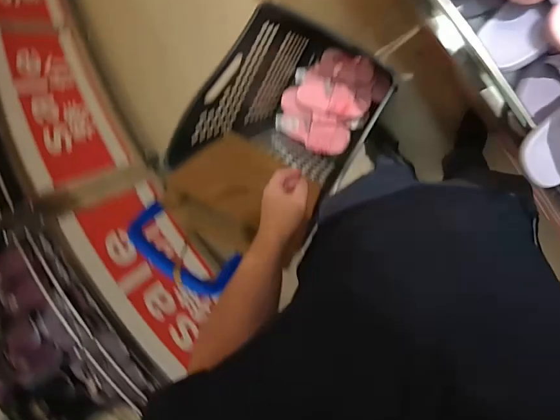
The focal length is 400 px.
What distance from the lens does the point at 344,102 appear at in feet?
3.744

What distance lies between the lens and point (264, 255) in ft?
1.766

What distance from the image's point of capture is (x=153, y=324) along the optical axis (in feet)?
4.118

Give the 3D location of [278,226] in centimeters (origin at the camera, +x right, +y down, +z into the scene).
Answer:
(-0.2, 2.3, 56.6)

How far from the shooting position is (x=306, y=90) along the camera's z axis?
3.961 ft

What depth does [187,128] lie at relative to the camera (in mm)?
918

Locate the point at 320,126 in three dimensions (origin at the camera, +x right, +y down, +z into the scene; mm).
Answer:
(129, -268, 1252)

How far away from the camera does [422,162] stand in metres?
1.262

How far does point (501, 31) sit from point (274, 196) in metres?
0.400

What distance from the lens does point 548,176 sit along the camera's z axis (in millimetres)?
404

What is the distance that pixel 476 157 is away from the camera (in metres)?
1.108

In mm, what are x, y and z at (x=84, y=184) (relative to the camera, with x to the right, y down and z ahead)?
(-728, -58, 1333)

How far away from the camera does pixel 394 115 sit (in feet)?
4.507
